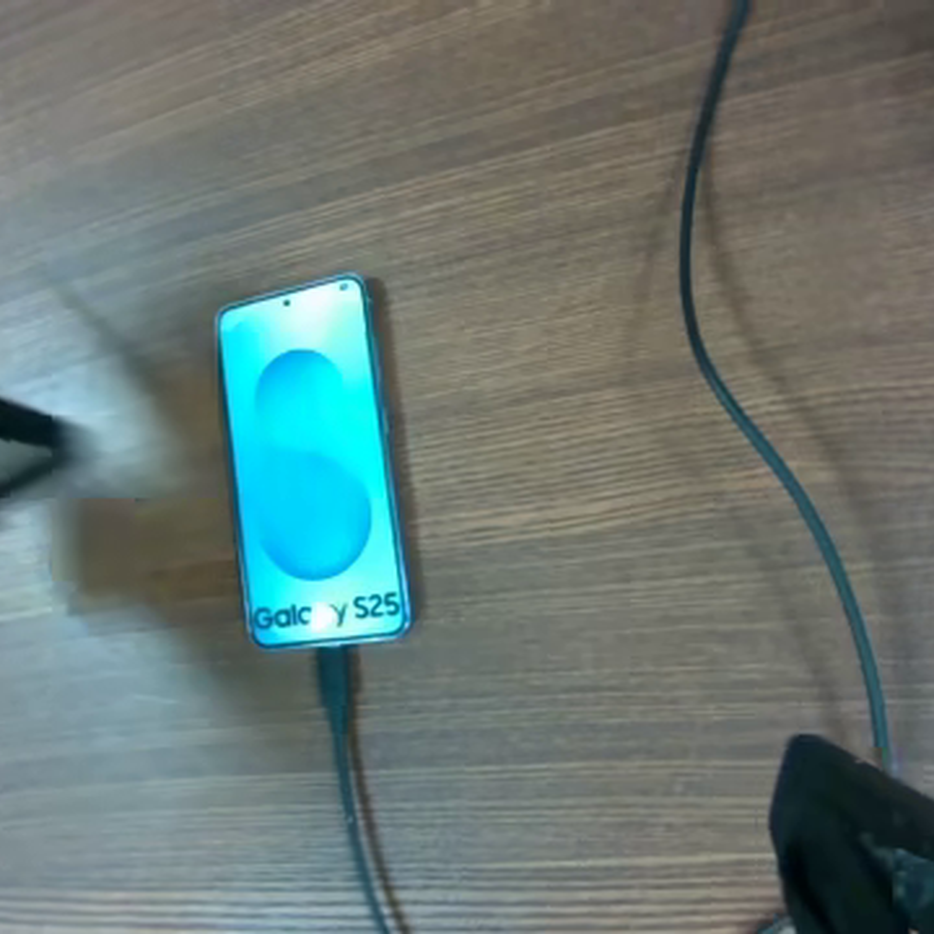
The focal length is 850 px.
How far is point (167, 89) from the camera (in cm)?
38.9
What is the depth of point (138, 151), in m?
0.391
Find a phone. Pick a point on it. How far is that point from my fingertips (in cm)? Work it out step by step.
Where the fingertips would meet: pixel (374, 773), depth ~ 9.5 cm
Phone: pixel (307, 413), depth ~ 34.5 cm
Ahead = object depth - fingertip depth = 34.5 - 9.5 = 25.0 cm
Right of the fingertips ~ -2.8 cm
Down from the fingertips ~ -5.6 cm
Distance = sqrt(ahead**2 + right**2 + down**2) = sqrt(25.0**2 + (-2.8)**2 + (-5.6)**2) = 25.8 cm
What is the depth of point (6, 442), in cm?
26.8
